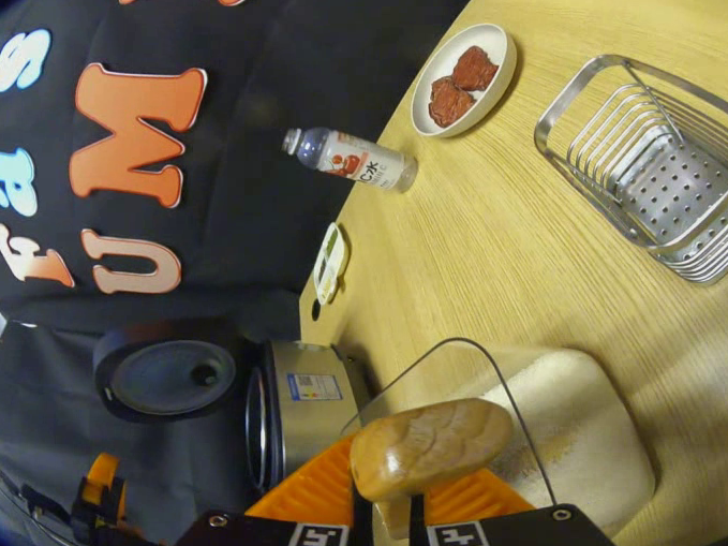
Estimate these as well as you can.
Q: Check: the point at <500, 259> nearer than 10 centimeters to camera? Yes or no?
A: no
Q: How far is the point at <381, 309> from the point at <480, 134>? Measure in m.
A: 0.324 meters or so.
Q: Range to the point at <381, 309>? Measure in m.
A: Close to 0.533 meters.
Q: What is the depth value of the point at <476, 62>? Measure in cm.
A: I'd estimate 36.5 centimeters.
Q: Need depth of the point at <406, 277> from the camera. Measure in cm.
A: 47.7 centimeters or so.
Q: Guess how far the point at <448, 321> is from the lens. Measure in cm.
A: 36.9 centimeters.
